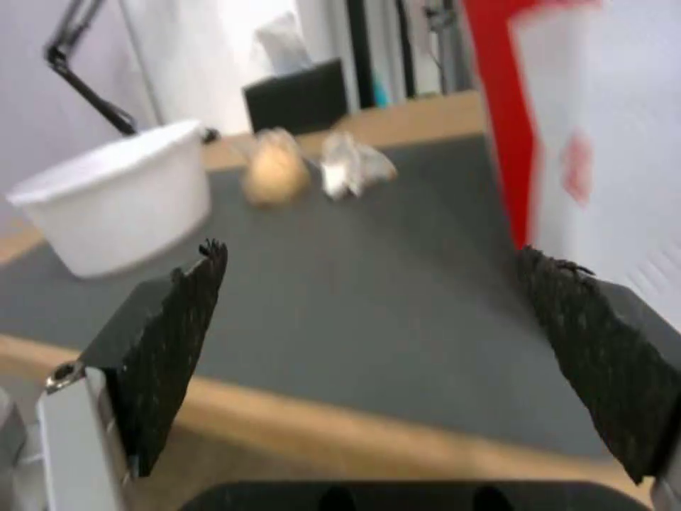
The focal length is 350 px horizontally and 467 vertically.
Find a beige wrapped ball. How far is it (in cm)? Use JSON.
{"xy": [275, 171], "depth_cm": 44.7}
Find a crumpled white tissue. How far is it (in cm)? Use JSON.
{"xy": [352, 165], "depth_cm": 42.2}
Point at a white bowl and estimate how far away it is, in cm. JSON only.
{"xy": [118, 206], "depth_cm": 38.4}
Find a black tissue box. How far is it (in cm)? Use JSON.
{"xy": [299, 100], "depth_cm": 73.5}
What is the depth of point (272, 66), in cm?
76.0
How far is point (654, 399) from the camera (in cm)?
7.2
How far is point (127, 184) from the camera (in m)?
0.38
